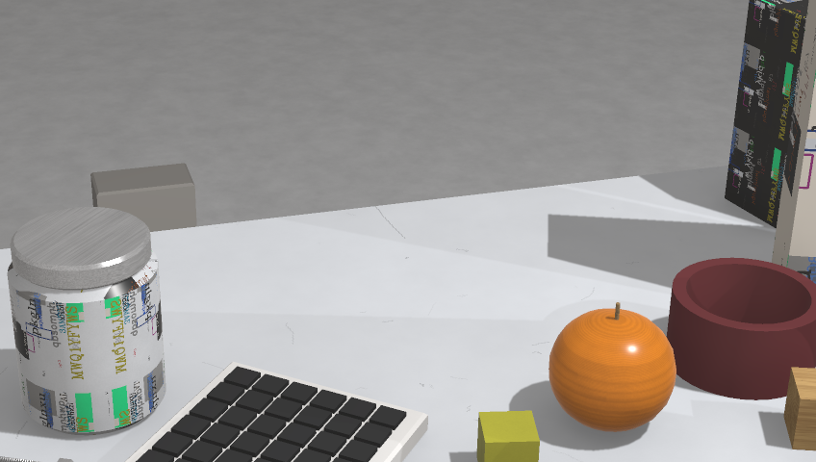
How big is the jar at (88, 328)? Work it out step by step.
True size ≈ 13.0 cm
Edge pixels: (75, 208), (101, 433)
Size in the image = sqrt((101 - 75)^2 + (433 - 208)^2) = 226 px
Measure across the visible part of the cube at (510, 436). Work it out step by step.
True size ≈ 3.3 cm
Edge pixels: (477, 436), (538, 436)
Size in the image = 538 - 477 = 61 px
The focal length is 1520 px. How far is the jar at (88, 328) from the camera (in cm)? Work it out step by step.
Distance from the camera = focal length * true size / size in the image = 1520 * 13.0 / 226 = 87.4 cm
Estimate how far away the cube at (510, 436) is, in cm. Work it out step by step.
Distance from the camera = focal length * true size / size in the image = 1520 * 3.3 / 61 = 82.2 cm
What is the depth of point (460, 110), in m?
3.402
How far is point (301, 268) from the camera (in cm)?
105.3
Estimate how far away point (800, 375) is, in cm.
87.5
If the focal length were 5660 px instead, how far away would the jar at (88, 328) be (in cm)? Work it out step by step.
Distance from the camera = focal length * true size / size in the image = 5660 * 13.0 / 226 = 325.6 cm
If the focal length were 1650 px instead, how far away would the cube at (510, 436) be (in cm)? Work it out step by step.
Distance from the camera = focal length * true size / size in the image = 1650 * 3.3 / 61 = 89.3 cm
